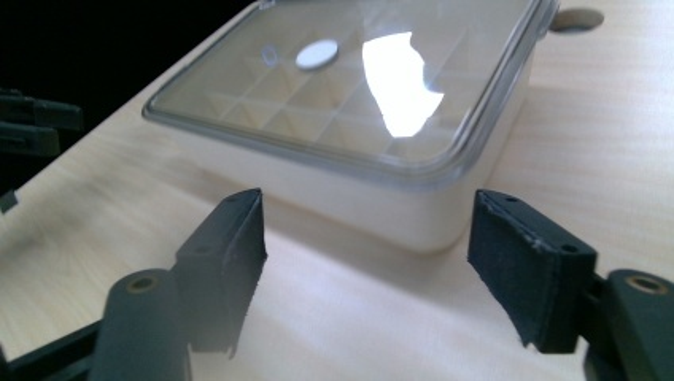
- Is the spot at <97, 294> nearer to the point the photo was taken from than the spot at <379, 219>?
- no
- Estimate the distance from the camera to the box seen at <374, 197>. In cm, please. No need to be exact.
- roughly 20 centimetres
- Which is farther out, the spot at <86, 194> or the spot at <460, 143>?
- the spot at <86, 194>
